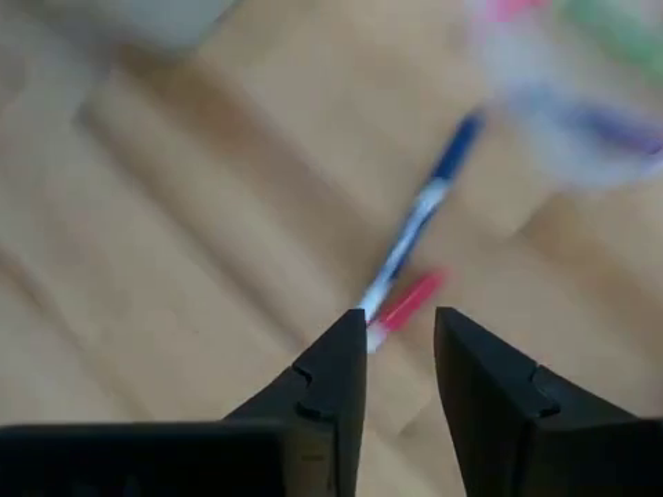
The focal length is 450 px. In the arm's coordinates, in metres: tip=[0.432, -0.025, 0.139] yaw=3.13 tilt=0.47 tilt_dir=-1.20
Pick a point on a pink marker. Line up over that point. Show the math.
Pink marker: at (405, 304)
Going straight down, the gripper lands at: (427, 301)
Gap right in the picture ≈ -0.012 m
Gap up in the picture ≈ -0.001 m
Picture right, in the arm's axes = (cos(yaw), sin(yaw)) = (cos(3.13), sin(3.13)) = (-1.000, 0.012)
Picture up, in the arm's axes = (-sin(yaw), cos(yaw)) = (-0.012, -1.000)
Move = gap right × picture right + gap up × picture up = -0.012 × (-1.000, 0.012) + (-0.001) × (-0.012, -1.000) = (0.012, 0.001) m
Target = tip + move = (0.432, -0.025) + (0.012, 0.001) = (0.444, -0.024) m
Length of the move = √(0.012² + 0.001²) = 0.012 m
Lined up before moving (within 0.02 m)? 0.012 < 0.02, so yes
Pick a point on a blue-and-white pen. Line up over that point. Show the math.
Blue-and-white pen: at (419, 221)
Going straight down, the gripper lands at: (427, 301)
Gap right in the picture ≈ -0.004 m
Gap up in the picture ≈ 0.044 m
Picture right, in the arm's axes = (cos(yaw), sin(yaw)) = (cos(3.13), sin(3.13)) = (-1.000, 0.012)
Picture up, in the arm's axes = (-sin(yaw), cos(yaw)) = (-0.012, -1.000)
Move = gap right × picture right + gap up × picture up = -0.004 × (-1.000, 0.012) + 0.044 × (-0.012, -1.000) = (0.003, -0.044) m
Target = tip + move = (0.432, -0.025) + (0.003, -0.044) = (0.435, -0.069) m
Length of the move = √(0.003² + (-0.044)²) = 0.044 m
Lined up before moving (within 0.02 m)? 0.044 ≥ 0.02, so no
